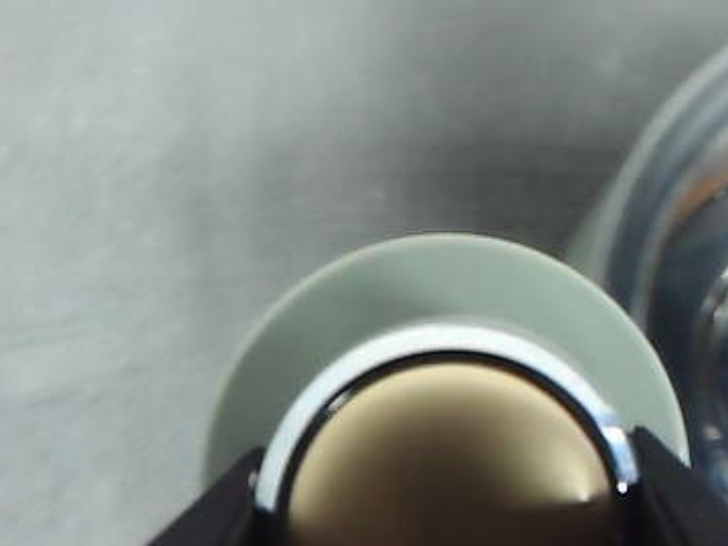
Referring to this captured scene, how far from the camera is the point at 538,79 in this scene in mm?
431

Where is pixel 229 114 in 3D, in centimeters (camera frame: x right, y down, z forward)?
(-6.4, -7.6, 44.8)

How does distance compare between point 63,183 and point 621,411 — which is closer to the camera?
point 621,411

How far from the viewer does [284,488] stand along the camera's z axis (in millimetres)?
107

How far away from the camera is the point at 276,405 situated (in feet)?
0.412

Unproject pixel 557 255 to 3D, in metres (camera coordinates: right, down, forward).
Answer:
(0.087, -0.008, 0.410)

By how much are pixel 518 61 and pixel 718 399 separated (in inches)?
7.27

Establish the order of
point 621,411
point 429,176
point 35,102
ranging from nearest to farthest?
point 621,411 → point 429,176 → point 35,102

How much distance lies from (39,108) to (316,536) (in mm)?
402

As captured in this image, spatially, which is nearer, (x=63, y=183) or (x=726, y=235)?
(x=726, y=235)

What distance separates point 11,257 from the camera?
445 mm

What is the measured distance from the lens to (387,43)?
445mm

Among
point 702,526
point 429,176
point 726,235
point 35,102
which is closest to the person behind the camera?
point 702,526

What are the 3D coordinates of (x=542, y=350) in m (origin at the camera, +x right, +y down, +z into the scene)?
(0.021, 0.009, 0.105)

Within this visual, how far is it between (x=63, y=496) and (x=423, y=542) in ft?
1.141

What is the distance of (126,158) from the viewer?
0.449 m

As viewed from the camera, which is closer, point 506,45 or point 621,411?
point 621,411

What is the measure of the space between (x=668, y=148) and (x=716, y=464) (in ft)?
0.473

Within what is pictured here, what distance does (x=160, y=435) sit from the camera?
41.8 centimetres

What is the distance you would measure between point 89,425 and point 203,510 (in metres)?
0.336

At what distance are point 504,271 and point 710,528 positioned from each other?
0.045 m

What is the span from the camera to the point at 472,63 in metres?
0.437

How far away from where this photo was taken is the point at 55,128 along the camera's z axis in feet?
1.500
